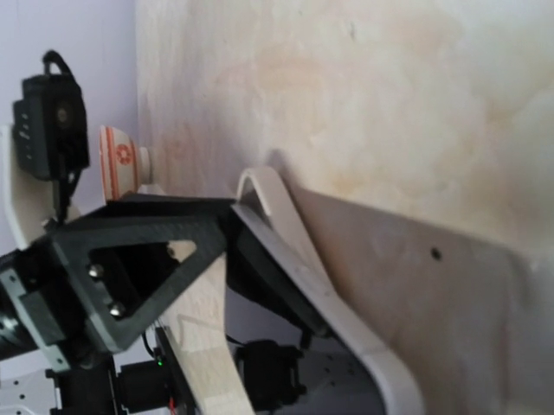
- Roughly how much farther back than the point at (544, 298) is the point at (382, 326)? A rough figure will do. Answer in a sentence.
- Compared with the point at (544, 298), the point at (382, 326) is farther from the lens by 5 cm.
- Roughly how much farther back than the point at (117, 392) is the point at (109, 79)? A rough figure will do. Answer in a sentence.
- Compared with the point at (117, 392), the point at (109, 79) is farther from the lens by 15 cm.
- Roughly how much farther back than the point at (76, 222) is the point at (237, 150)? A rough figure will do. Answer in a sentence.
- Compared with the point at (76, 222), the point at (237, 150) is farther from the lens by 4 cm.
- From this vantage point, how far off is the point at (439, 196)? A rough figure will do. Answer in a sentence.
- The point at (439, 196) is at a depth of 10 cm.
- Give the 3D distance separating the point at (439, 196) and the point at (382, 326). A rough figure will do. Answer in a sentence.
- The 3D distance between the point at (439, 196) and the point at (382, 326) comes to 5 cm.
